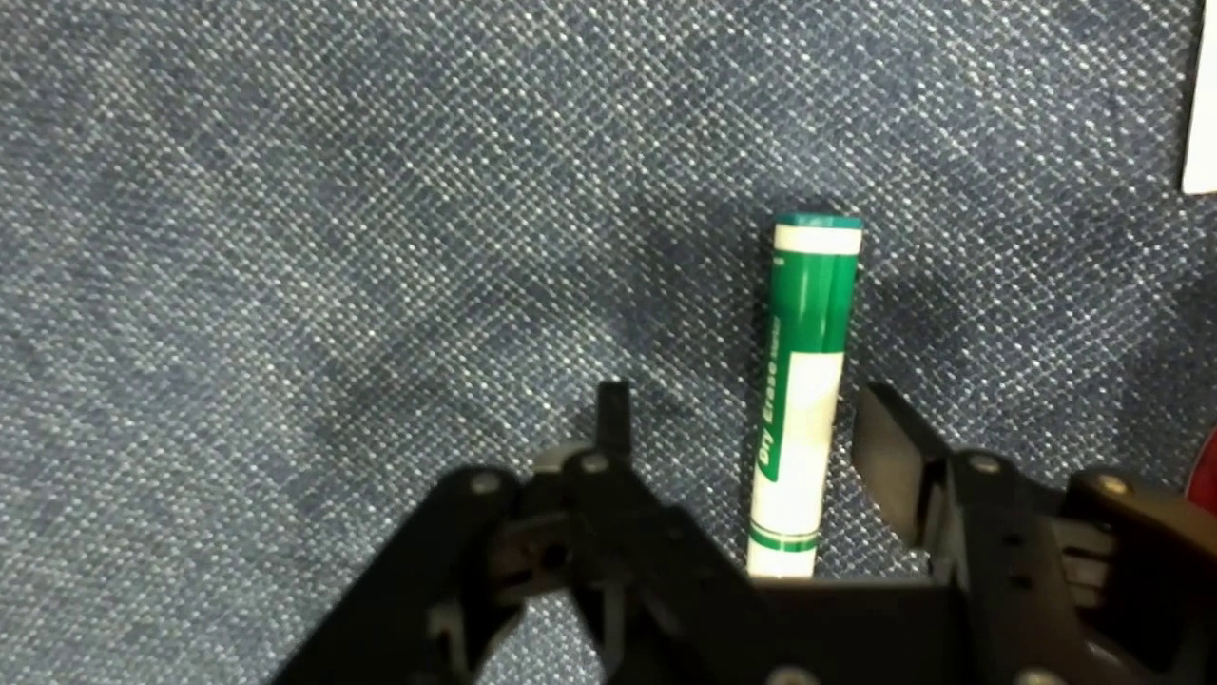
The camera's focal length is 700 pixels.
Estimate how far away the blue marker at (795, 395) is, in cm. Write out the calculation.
Actual size ≈ 1.7 cm
Edge pixels: (766, 392), (837, 400)
Size in pixels = √((837 − 766)² + (400 − 392)²) = 71 px
Distance = focal length × actual size ÷ size in pixels = 700 × 1.7 ÷ 71 = 16.8 cm
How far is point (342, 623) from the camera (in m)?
0.09
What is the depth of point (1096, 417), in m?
0.18
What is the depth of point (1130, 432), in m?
0.18
